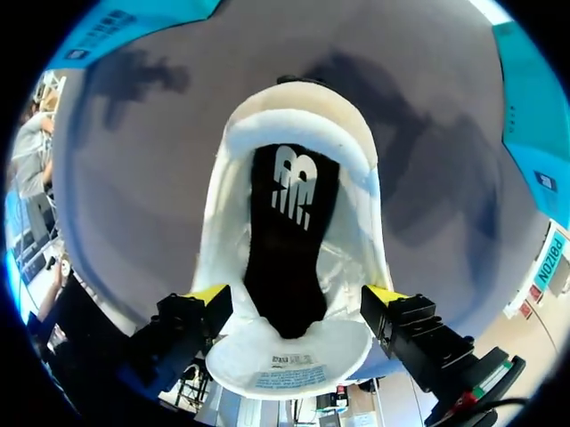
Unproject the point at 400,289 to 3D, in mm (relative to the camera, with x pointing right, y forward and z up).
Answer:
(142, 218, -98)

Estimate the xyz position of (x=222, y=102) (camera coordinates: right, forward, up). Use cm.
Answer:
(-6.9, 13.7, 10.6)

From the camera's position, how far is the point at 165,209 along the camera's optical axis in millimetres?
179

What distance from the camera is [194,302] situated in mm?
72

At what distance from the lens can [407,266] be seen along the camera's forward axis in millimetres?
202

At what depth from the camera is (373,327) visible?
84 millimetres

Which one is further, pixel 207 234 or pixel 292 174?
pixel 292 174

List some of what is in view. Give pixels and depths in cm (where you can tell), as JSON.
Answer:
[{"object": "shoe", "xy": [294, 120]}, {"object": "tongue", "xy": [285, 360]}, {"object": "black insole", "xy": [285, 231], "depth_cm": 13.7}]

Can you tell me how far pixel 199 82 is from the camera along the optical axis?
0.127m

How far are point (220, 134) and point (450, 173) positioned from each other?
244 millimetres

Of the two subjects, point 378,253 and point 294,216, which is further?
point 294,216

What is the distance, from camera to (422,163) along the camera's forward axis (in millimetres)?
154

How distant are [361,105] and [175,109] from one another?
0.181 m

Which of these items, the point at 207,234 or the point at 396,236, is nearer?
the point at 207,234

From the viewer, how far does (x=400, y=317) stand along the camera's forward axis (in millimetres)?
62

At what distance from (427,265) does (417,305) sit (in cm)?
18.3

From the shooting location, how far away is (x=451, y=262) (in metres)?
0.203

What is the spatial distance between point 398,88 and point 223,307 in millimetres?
224
